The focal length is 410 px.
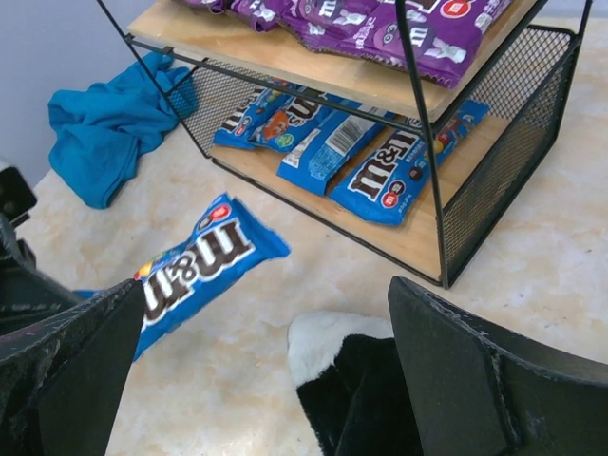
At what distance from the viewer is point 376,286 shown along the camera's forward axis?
1.062 feet

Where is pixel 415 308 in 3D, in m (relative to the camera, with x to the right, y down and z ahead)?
(0.033, 0.024, 0.126)

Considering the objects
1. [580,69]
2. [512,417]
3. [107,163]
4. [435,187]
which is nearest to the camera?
[512,417]

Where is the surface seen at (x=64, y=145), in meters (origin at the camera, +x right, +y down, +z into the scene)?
(-0.327, -0.112, 0.536)

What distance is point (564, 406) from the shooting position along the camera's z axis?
6.4cm

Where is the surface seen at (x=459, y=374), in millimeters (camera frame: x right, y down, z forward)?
(36, 34, 97)

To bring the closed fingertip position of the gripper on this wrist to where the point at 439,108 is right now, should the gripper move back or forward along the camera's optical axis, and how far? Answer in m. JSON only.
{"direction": "forward", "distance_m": 0.031}

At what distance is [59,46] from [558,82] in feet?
2.085

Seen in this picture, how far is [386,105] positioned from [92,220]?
1.365 feet

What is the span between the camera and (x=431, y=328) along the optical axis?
0.112m

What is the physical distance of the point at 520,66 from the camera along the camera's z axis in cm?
31.2

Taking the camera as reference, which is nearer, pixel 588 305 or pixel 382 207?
pixel 588 305

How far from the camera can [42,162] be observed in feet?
2.009

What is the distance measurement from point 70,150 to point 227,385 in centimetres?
37.9

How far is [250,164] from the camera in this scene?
0.422 m

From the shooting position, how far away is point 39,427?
0.252ft

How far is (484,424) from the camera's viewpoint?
86 mm

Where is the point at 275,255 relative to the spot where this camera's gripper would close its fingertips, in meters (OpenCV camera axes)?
(-0.001, -0.007, 0.065)

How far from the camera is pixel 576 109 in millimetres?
352

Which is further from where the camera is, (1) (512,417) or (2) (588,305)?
(2) (588,305)

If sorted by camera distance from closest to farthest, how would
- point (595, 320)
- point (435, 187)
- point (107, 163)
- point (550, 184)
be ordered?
point (435, 187), point (595, 320), point (550, 184), point (107, 163)

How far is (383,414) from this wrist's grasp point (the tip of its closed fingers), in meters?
0.072

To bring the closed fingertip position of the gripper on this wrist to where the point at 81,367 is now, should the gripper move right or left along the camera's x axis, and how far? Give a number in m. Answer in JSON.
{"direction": "left", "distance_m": 0.039}

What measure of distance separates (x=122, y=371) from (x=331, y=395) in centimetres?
17.9

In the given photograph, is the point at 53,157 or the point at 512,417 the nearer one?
the point at 512,417

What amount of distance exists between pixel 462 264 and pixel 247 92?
29.1 centimetres

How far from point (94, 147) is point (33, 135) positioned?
19.6 centimetres
